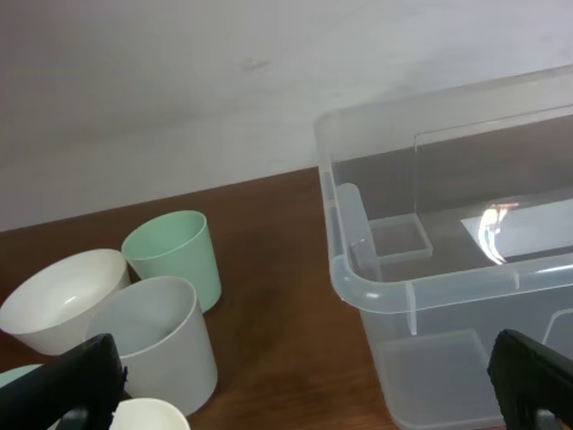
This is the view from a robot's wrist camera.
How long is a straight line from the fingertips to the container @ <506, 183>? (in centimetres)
The fingertips are 39.4cm from the container @ <506, 183>.
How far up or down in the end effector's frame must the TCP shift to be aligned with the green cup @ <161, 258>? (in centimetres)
It's 9.8cm down in the gripper's frame.
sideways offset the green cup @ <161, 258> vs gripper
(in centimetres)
It's 12.1cm to the left.
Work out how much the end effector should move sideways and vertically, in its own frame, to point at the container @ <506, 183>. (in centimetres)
Move the gripper 21.3cm to the right and 8.1cm down.
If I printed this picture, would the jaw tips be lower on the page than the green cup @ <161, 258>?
Yes.
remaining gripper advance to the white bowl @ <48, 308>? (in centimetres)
24.3cm in the pointing direction.
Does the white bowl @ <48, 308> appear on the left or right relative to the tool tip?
The white bowl @ <48, 308>? left.
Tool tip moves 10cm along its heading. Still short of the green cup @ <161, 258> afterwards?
yes
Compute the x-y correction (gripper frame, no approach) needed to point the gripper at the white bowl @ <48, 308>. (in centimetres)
You'd move 27.2cm to the left and 18.9cm down.
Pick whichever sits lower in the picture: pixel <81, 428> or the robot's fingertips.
Pixel <81, 428> is lower in the picture.
